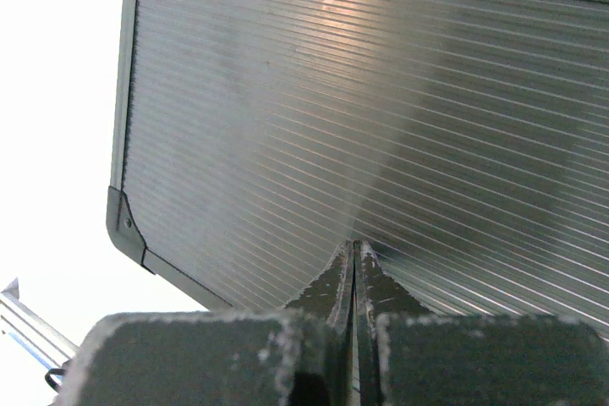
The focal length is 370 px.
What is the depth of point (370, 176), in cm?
14.0
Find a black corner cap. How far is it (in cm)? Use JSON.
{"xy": [123, 232], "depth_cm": 22.4}
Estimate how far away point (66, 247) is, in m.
0.464
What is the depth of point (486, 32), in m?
0.113
